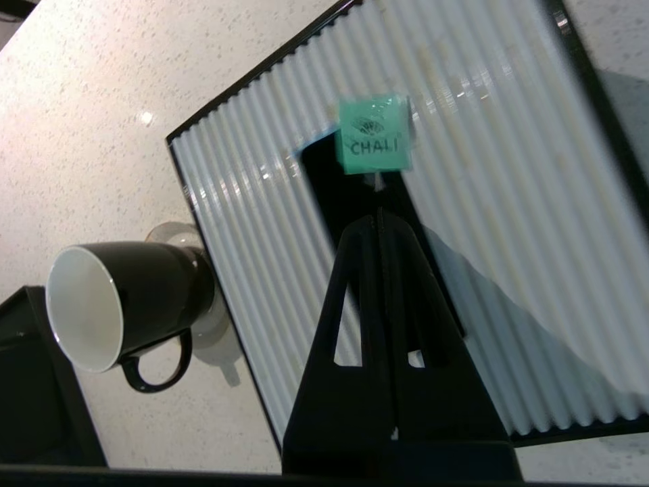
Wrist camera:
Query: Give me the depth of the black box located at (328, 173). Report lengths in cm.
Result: Roughly 13.0 cm
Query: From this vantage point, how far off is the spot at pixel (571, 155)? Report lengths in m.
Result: Roughly 0.095 m
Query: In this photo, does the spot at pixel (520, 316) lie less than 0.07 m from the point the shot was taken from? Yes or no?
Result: No
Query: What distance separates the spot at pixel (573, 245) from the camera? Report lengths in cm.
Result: Roughly 9.6 cm
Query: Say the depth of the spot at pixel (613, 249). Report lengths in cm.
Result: Roughly 9.2 cm
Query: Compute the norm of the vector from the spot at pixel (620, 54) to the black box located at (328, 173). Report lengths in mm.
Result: Roughly 187 mm
